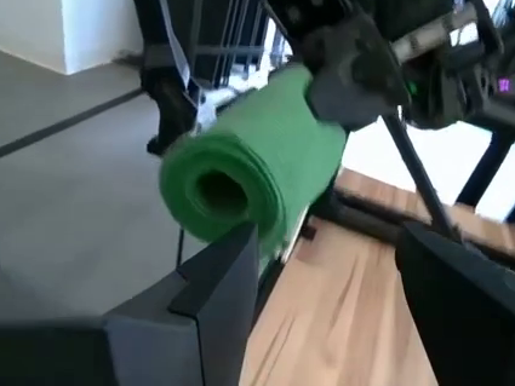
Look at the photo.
how much left or right till im lined up with the teal bandage roll at pixel (245, 173)
Answer in inches.
1.0 inches left
